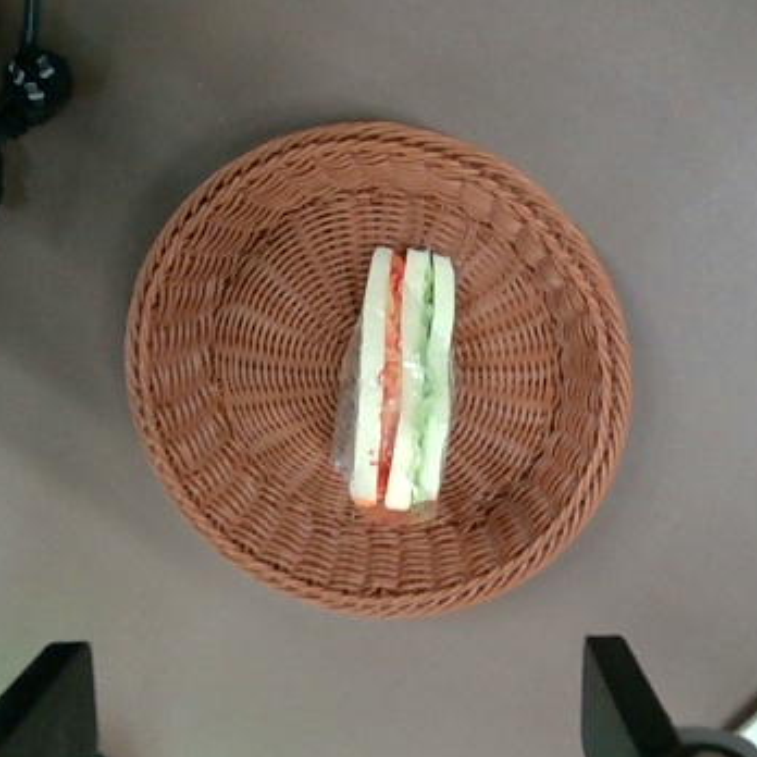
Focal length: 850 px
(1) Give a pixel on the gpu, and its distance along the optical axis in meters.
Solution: gpu not found
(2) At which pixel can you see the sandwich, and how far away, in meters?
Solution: (401, 386), 0.445 m
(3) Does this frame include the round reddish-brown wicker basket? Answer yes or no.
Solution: yes
